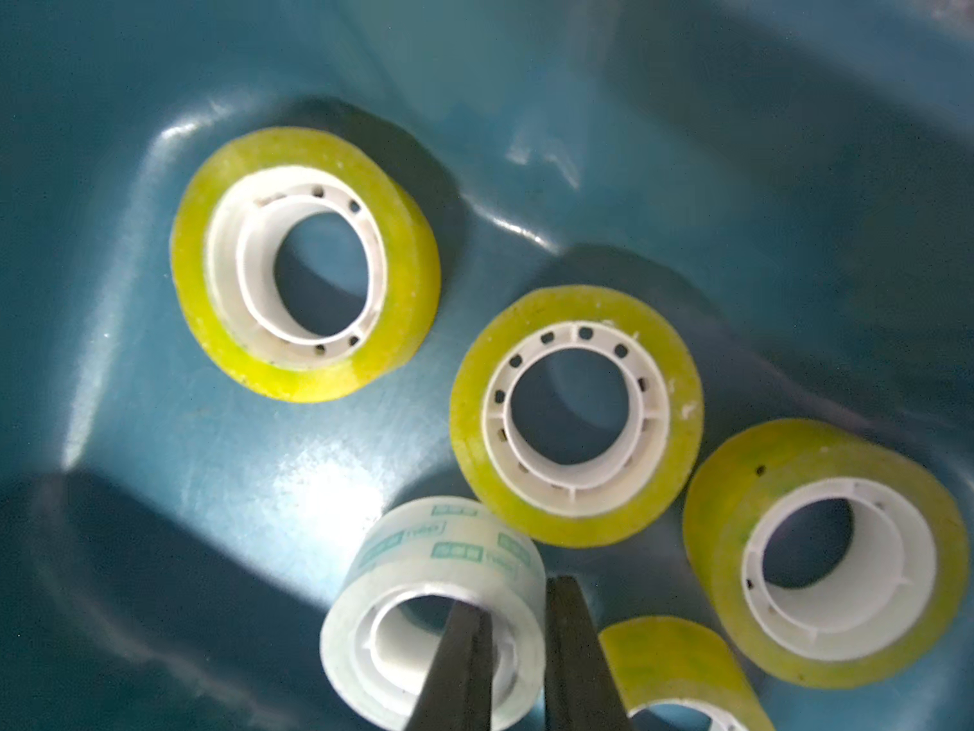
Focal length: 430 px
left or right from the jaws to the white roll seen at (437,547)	left
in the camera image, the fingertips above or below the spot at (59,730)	above
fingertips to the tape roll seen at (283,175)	3.9 in
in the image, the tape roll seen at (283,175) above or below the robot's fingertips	above
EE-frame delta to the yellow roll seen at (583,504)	0.5 in to the right, then 1.1 in up, then 0.1 in forward
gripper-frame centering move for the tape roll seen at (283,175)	1.8 in to the left, then 3.3 in up
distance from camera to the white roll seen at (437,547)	3.5 in
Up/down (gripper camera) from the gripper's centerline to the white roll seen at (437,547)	up
